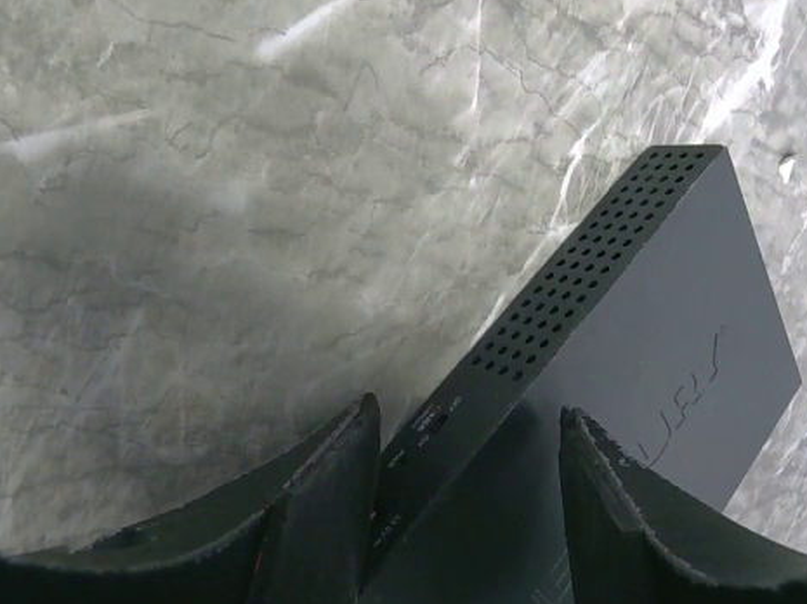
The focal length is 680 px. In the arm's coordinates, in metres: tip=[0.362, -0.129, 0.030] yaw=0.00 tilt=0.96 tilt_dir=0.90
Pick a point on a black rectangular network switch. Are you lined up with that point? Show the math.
Black rectangular network switch: pixel (646, 325)
Going straight down, the gripper lands at: (468, 418)
Gap right in the picture ≈ 0.051 m
Gap up in the picture ≈ 0.016 m
Picture right, in the arm's axes = (cos(yaw), sin(yaw)) = (cos(0.00), sin(0.00)) = (1.000, 0.000)
Picture up, in the arm's axes = (-sin(yaw), cos(yaw)) = (0.000, 1.000)
Move = gap right · picture right + gap up · picture up = 0.051 · (1.000, 0.000) + 0.016 · (0.000, 1.000) = (0.051, 0.016) m
Target = tip + move = (0.362, -0.129) + (0.051, 0.016) = (0.413, -0.113) m
Length of the move = √(0.051² + 0.016²) = 0.053 m
Lined up (within 0.02 m)? 0.053 ≥ 0.02, so no
